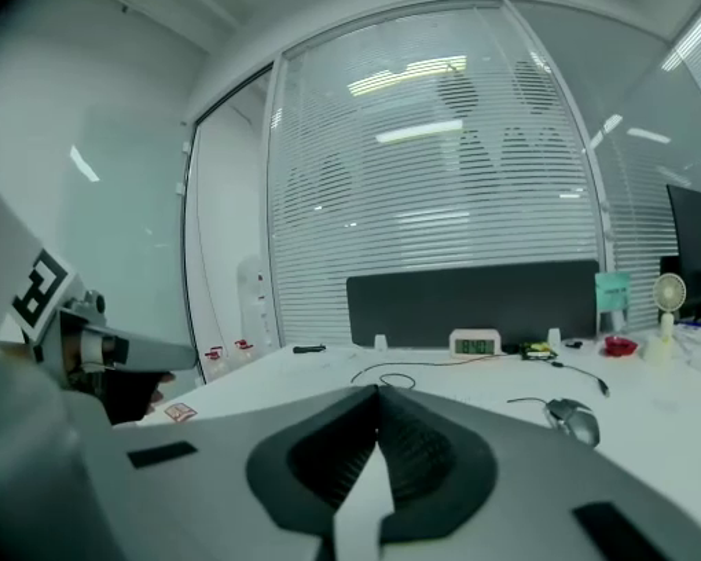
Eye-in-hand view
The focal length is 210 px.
- 10 inches — is the spot at pixel (558, 212) closer than that to the camera? Reply YES or NO.
- NO
- I need to know if the spot at pixel (373, 468) is closer than 20 inches to the camera. Reply YES or NO.
- YES
- what is distance of the spot at pixel (375, 257) to the camera
(in inches)
- Approx. 27.7 inches
- What's the depth of the spot at pixel (259, 338) in this frame? (in inches)
- Approx. 74.9 inches
